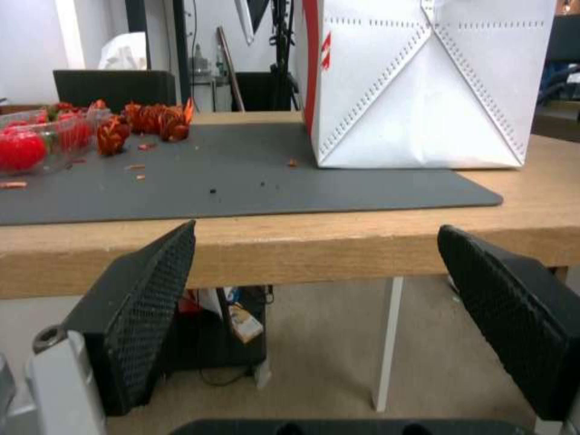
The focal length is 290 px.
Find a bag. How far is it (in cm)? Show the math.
Pixel: (423, 90)
Endpoints: (316, 84), (539, 84)
Apparent size = 539 - 316 = 223 px
Physical size ≈ 20.0 cm
Depth = focal length · physical size / apparent size = 290 · 20.0 / 223 = 26.0 cm
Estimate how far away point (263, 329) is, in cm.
119.3
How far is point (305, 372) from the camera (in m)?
1.14
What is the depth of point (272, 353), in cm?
121.5
